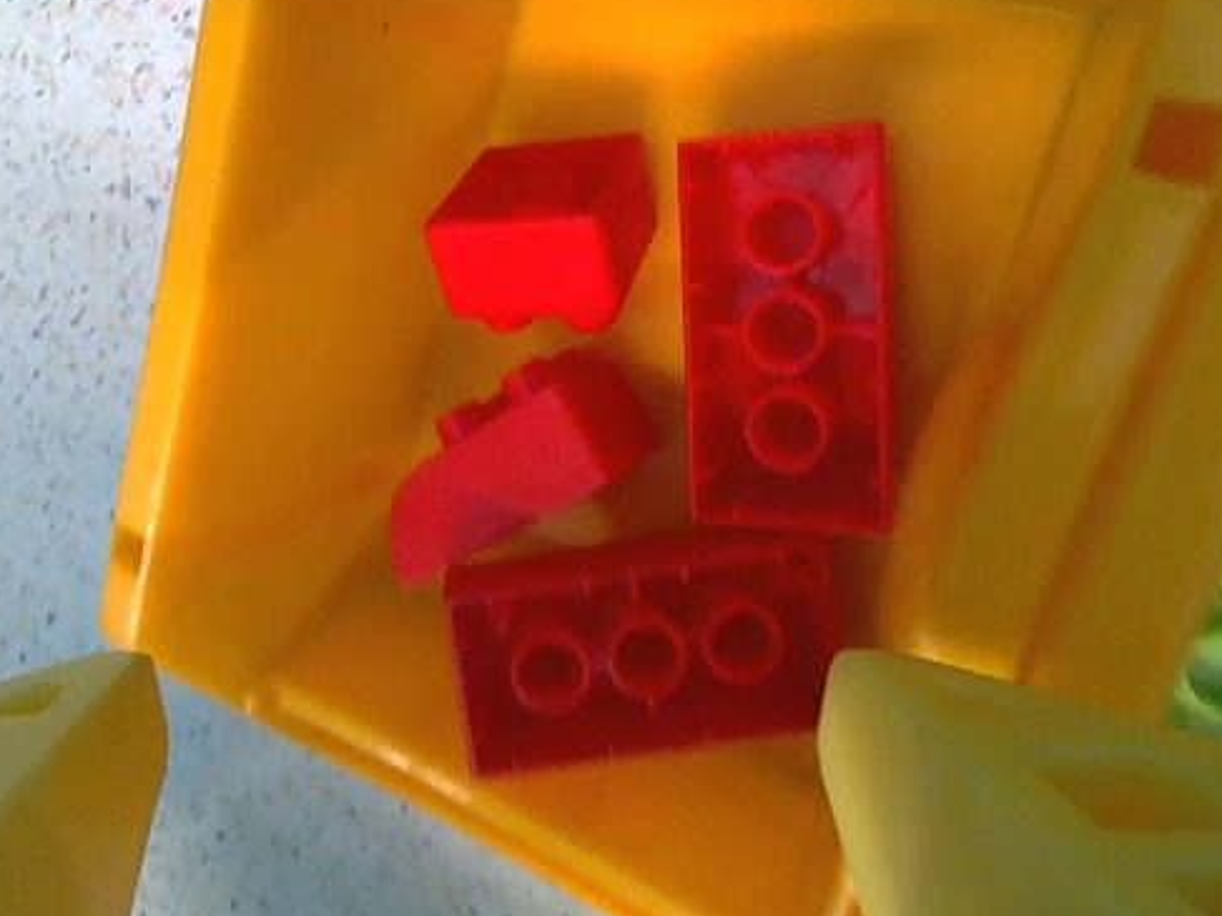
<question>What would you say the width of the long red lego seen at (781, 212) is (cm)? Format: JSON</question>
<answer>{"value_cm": 3.1}</answer>
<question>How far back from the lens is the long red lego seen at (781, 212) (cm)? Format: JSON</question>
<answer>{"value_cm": 15.7}</answer>
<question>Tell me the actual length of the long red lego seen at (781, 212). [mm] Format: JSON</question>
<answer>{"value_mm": 63}</answer>
